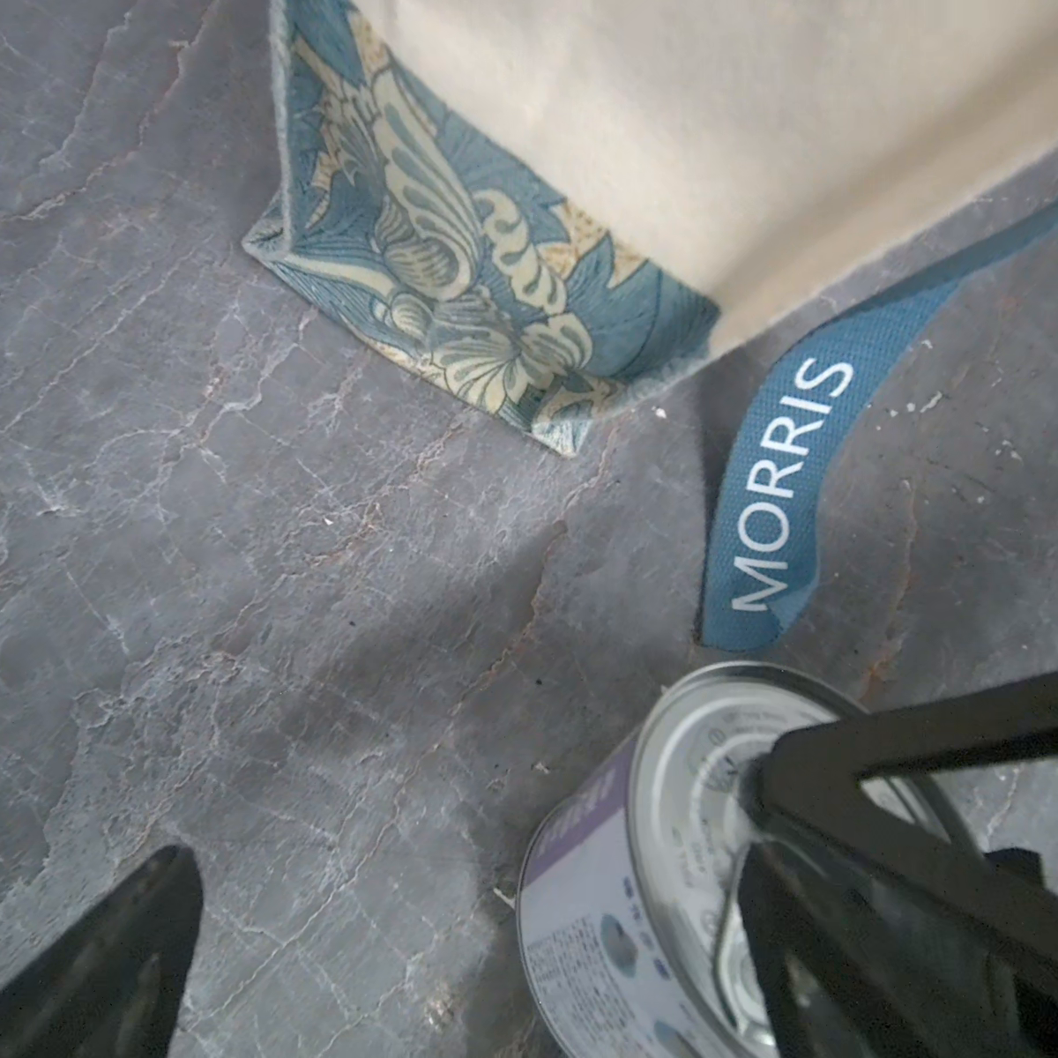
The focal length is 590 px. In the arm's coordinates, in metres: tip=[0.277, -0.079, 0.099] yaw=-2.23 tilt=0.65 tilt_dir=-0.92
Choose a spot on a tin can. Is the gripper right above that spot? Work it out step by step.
Tin can: at (636, 949)
Going straight down, the gripper lands at: (414, 754)
Offset right in the picture ≈ 0.036 m
Offset up in the picture ≈ -0.022 m
Picture right, in the arm's axes = (cos(yaw), sin(yaw)) = (cos(-2.23), sin(-2.23)) = (-0.612, -0.790)
Picture up, in the arm's axes = (-sin(yaw), cos(yaw)) = (0.790, -0.612)
Move = offset right × picture right + offset up × picture up = 0.036 × (-0.612, -0.790) + (-0.022) × (0.790, -0.612) = (-0.039, -0.015) m
Goal = tip + move = (0.277, -0.079) + (-0.039, -0.015) = (0.238, -0.094) m
Length of the move = √((-0.039)² + (-0.015)²) = 0.042 m
Lined up (within 0.02 m)? 0.042 ≥ 0.02, so no
